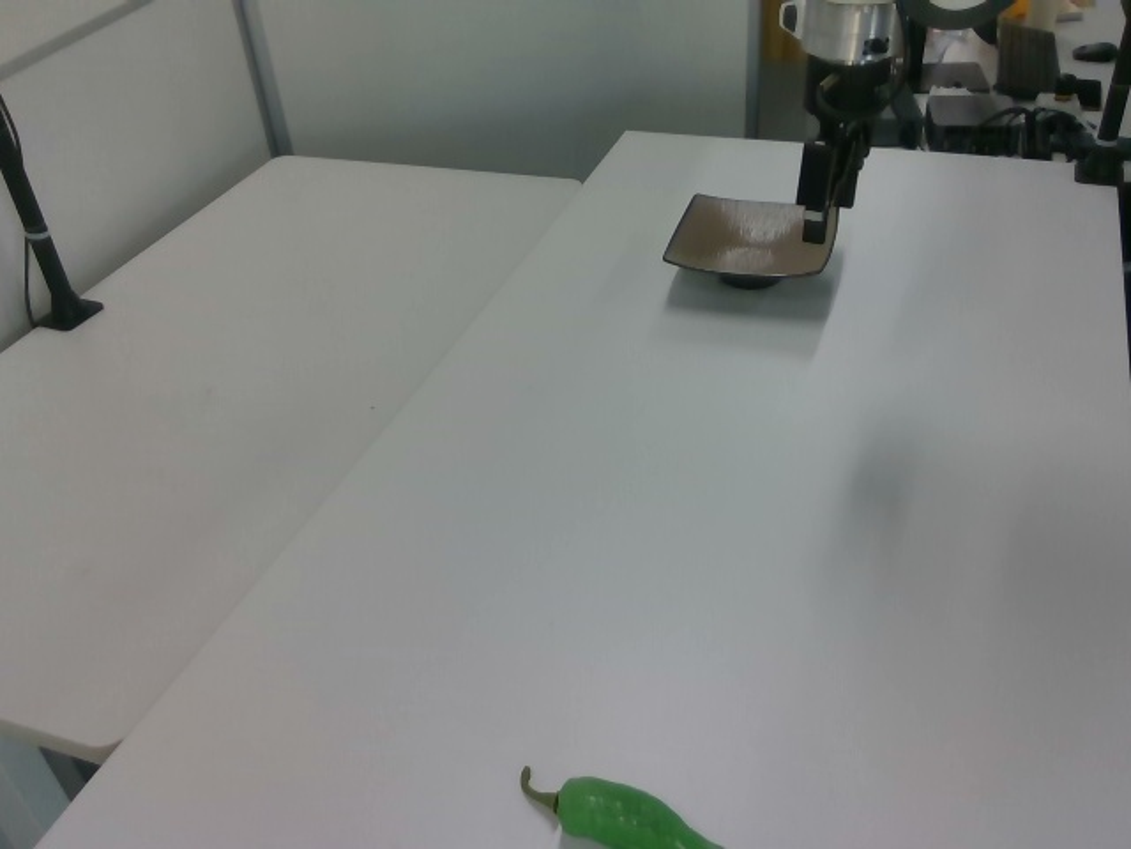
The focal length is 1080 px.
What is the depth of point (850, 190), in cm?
109.2
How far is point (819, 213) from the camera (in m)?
1.013
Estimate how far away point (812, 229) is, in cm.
102.6
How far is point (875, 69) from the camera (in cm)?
96.5
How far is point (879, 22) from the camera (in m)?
0.922
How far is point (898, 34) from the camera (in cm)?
94.3
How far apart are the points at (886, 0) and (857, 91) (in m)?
0.079
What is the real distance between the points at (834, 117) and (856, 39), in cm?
7.2
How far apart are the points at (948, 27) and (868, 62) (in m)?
0.122
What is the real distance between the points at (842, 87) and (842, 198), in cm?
16.1
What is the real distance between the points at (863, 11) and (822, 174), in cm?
14.0
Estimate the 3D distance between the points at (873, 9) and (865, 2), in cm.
1.0
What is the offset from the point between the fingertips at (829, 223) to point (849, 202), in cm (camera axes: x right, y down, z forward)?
2.6, -2.6, 2.5
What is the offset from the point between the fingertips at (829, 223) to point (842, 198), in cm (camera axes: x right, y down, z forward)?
1.9, -3.0, 2.7
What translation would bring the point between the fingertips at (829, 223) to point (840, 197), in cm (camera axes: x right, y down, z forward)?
1.7, -3.2, 2.7
